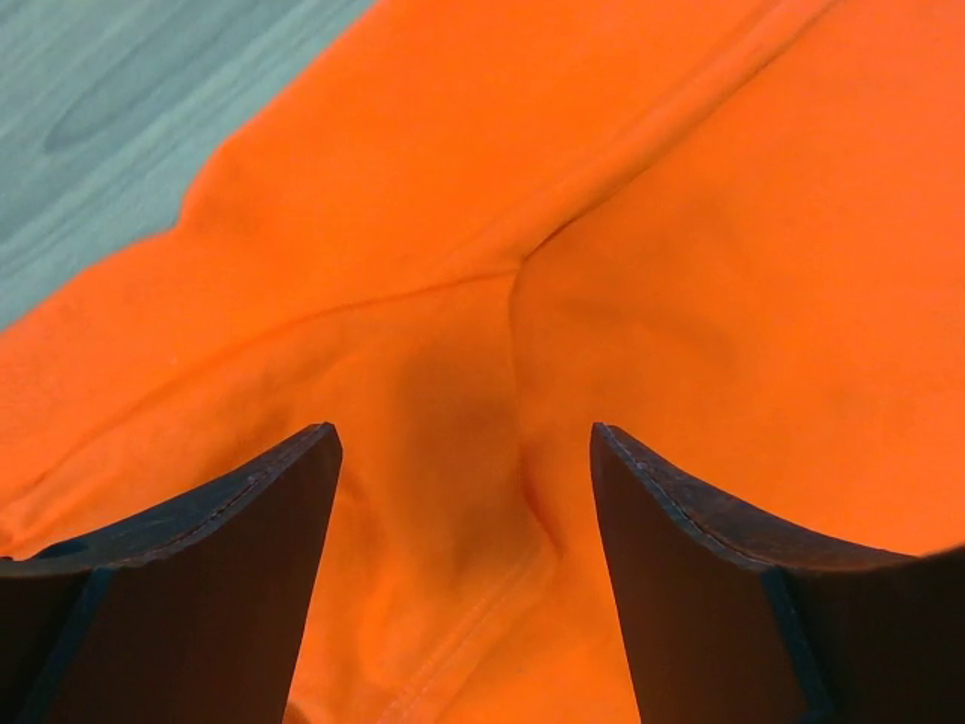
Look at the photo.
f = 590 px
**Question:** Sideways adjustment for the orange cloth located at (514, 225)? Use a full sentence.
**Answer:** Relative to the jaws, the side-to-side position of the orange cloth located at (514, 225) is 15 mm to the right.

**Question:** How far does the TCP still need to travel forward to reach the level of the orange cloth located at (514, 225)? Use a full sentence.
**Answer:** Along the tool axis, the orange cloth located at (514, 225) sits beyond the tool tip by 75 mm.

